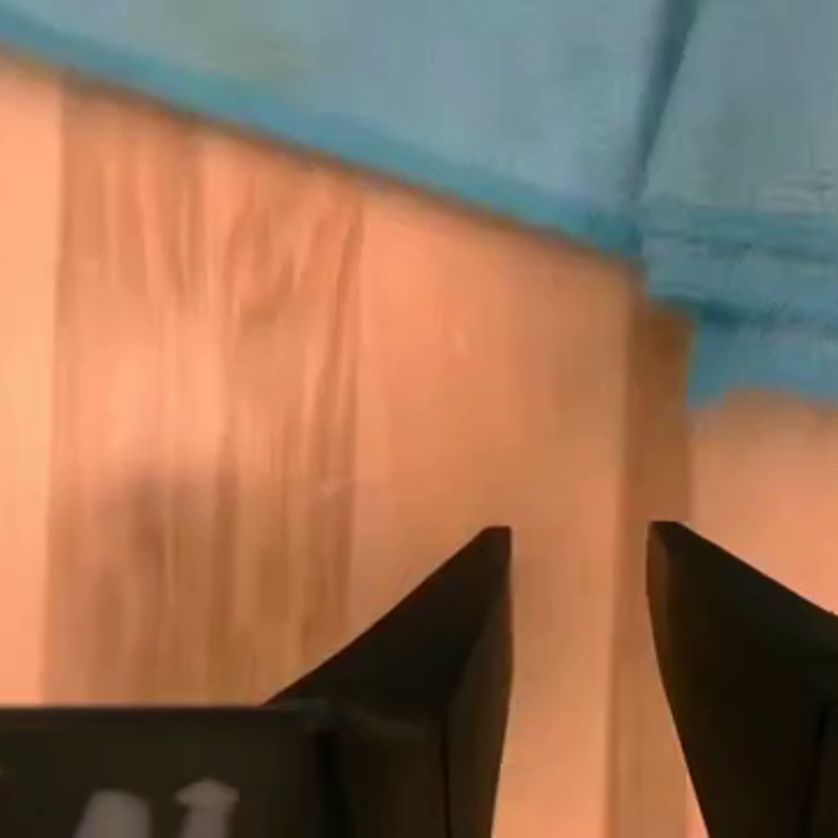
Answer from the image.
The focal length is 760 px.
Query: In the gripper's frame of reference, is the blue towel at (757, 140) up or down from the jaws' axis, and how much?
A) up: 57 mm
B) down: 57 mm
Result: A
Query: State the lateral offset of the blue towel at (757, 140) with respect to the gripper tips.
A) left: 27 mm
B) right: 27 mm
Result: B
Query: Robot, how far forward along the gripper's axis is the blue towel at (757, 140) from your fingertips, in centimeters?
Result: 2.4 cm
